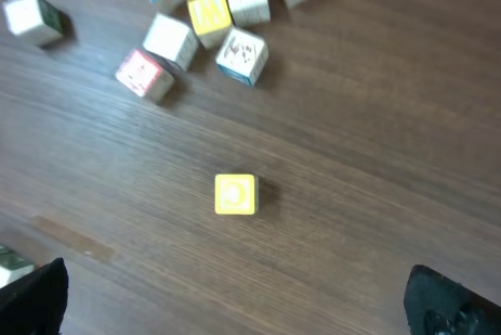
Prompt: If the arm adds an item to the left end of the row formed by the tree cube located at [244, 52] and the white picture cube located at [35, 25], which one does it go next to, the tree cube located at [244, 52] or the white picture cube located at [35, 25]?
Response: the white picture cube

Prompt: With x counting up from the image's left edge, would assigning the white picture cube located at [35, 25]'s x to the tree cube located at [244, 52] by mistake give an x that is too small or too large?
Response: too small

